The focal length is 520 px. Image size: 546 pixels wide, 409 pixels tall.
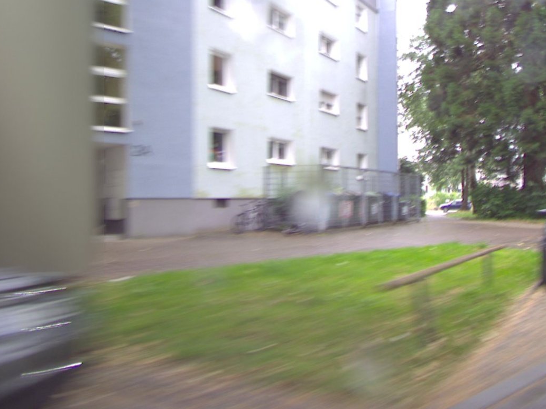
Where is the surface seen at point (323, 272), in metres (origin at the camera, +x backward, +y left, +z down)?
(-8.61, -0.84, 1.07)

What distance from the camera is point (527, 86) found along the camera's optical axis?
25.5 metres

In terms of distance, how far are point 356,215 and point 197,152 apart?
6794mm

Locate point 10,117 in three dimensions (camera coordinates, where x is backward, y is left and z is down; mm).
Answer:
(-13988, 6860, -2193)

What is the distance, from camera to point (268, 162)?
70.8ft

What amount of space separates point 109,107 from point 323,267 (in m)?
10.00

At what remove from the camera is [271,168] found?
71.3ft

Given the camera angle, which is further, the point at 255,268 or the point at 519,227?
the point at 519,227

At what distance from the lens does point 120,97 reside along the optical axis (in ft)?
49.2

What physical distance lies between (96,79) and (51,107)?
5.14 m

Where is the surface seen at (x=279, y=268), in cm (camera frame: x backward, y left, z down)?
(-905, -12, 106)

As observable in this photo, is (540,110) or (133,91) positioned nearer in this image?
(133,91)

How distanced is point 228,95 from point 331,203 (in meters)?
5.52

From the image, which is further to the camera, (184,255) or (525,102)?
(525,102)

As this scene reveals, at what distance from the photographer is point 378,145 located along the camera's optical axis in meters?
31.4

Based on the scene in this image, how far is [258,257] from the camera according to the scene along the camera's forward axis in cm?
1140

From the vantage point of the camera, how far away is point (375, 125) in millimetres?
31084

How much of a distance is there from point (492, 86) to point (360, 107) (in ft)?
23.7

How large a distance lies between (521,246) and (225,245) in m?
7.61

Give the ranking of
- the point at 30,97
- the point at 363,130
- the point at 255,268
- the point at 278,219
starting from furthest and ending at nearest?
the point at 363,130 > the point at 278,219 > the point at 30,97 > the point at 255,268

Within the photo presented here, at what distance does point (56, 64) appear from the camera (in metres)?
13.7

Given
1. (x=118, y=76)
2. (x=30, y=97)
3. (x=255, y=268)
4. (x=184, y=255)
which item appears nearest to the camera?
(x=255, y=268)

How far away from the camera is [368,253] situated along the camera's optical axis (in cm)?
1116
